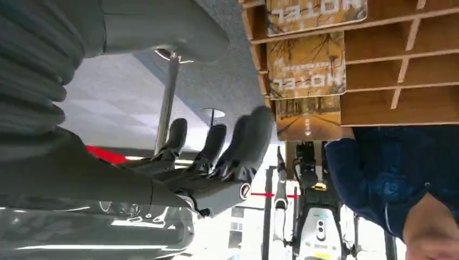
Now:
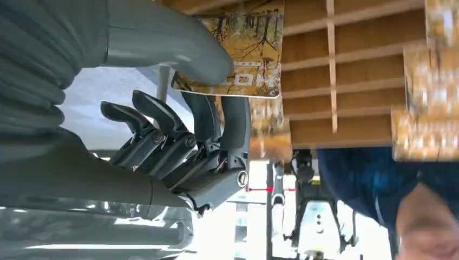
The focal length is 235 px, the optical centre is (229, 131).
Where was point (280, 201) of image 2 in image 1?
[282, 206]
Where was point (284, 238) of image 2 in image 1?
[285, 244]
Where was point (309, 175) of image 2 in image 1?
[313, 181]
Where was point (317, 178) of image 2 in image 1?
[321, 184]
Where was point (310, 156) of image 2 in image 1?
[314, 162]
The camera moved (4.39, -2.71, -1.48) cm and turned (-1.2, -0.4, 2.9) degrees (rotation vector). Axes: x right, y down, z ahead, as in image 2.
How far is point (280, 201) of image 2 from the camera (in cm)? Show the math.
Same point in image 1: (282, 206)
Lens distortion: small
With the camera's turn undone = (282, 206) rotated by (1.2, 0.4, -2.9) degrees = (287, 198)
Disparity in x = 287 - 280 = 7 px, too small to triangulate
Depth by eye: about 164.7 cm
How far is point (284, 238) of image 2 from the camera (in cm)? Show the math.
Same point in image 1: (285, 244)
Lens distortion: small
With the camera's turn undone = (285, 244) rotated by (1.2, 0.4, -2.9) degrees = (292, 235)
Disparity in x = 292 - 284 = 8 px, too small to triangulate
Depth by eye: about 161.7 cm
